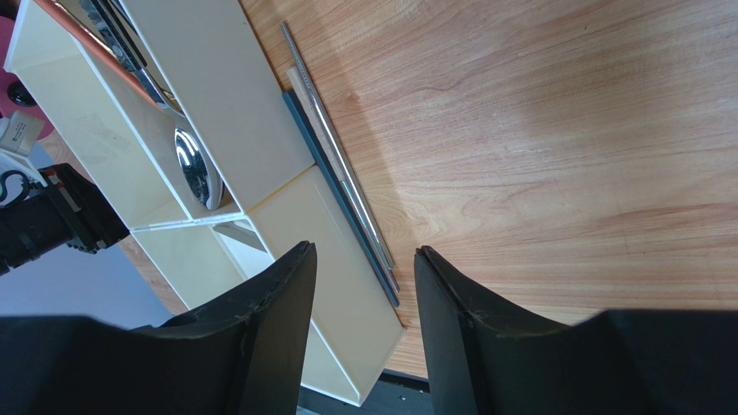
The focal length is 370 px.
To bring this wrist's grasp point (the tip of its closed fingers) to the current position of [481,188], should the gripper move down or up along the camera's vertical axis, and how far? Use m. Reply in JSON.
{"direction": "up", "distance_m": 0.027}

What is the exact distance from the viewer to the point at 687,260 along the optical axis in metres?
0.169

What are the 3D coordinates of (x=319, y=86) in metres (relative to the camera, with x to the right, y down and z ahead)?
(-0.028, -0.076, 0.234)

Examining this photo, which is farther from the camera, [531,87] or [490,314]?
[531,87]

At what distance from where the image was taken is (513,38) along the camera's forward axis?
161 millimetres

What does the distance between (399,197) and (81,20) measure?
213mm

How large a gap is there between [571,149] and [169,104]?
224 mm

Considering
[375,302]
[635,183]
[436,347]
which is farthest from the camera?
[375,302]

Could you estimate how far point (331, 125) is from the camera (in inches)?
9.66

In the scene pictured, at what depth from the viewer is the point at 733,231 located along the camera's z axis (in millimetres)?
153

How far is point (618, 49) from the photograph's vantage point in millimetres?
142

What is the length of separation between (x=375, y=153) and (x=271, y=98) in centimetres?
7.7

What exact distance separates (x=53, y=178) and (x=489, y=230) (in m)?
0.423

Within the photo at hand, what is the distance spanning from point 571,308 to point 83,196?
0.471m

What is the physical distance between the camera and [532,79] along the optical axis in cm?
16.5

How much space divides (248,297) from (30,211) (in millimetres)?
414

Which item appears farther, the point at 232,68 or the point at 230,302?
the point at 232,68

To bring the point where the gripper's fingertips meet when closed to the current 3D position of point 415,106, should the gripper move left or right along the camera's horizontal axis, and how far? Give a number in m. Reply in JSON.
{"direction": "right", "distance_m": 0.029}

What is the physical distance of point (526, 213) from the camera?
0.201 metres

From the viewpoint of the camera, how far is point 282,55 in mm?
238

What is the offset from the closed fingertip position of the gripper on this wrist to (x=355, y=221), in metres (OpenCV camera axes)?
(-0.006, -0.006, 0.131)

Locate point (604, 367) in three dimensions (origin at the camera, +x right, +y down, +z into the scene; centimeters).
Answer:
(2.3, 1.5, 3.5)

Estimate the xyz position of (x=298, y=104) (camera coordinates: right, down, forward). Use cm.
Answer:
(-4.4, -6.9, 25.0)

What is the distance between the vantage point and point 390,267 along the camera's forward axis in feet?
0.943

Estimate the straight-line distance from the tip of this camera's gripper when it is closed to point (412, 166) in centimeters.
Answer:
9.3

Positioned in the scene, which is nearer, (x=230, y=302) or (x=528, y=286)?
(x=230, y=302)

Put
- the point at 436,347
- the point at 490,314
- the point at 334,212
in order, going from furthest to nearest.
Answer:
the point at 334,212
the point at 436,347
the point at 490,314
